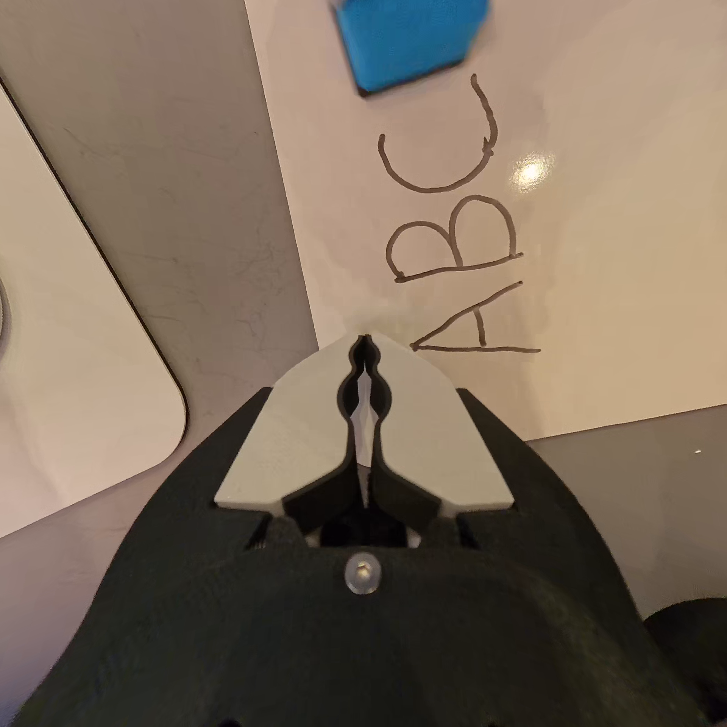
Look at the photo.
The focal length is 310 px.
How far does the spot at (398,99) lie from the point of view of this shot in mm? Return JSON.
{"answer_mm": 131}
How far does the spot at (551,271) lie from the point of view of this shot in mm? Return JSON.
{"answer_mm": 144}
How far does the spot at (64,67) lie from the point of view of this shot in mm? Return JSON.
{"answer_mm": 126}
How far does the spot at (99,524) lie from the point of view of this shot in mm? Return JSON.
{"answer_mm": 158}
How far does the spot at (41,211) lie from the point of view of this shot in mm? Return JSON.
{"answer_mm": 132}
